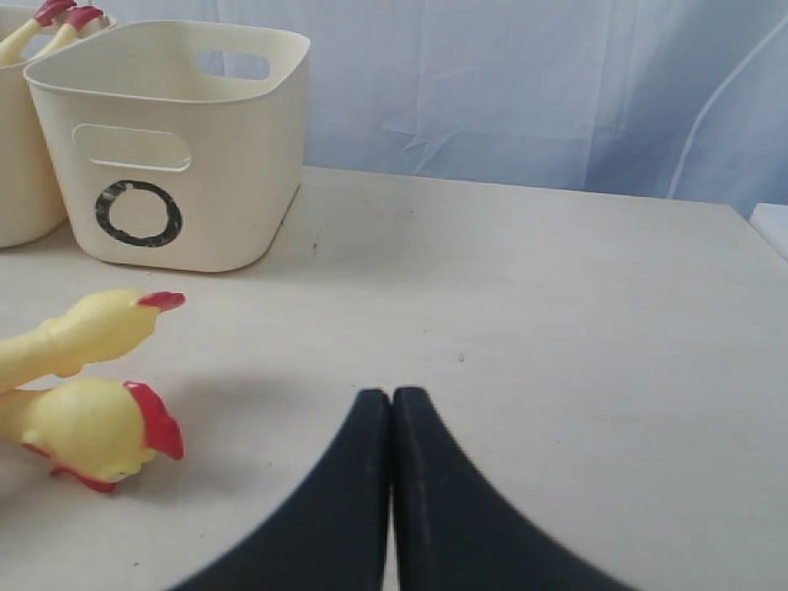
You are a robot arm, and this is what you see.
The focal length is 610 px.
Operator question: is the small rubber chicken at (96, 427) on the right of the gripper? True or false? false
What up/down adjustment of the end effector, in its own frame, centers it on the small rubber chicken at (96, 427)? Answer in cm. Down by 10.2 cm.
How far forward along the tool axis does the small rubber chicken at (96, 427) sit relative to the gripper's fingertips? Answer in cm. Approximately 15.0 cm.
